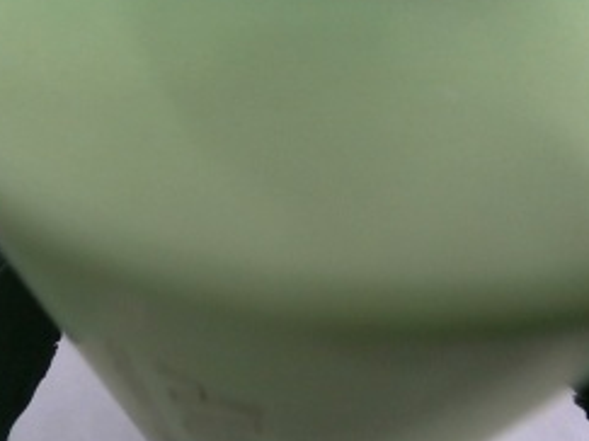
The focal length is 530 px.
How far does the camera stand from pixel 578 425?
201mm

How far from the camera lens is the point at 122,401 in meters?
0.196

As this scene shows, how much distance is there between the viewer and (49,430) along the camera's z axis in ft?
0.623

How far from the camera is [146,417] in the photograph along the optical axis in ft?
0.626

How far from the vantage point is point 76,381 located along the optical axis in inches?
7.91

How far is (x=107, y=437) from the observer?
19.0 centimetres

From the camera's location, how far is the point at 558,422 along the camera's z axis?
7.92 inches
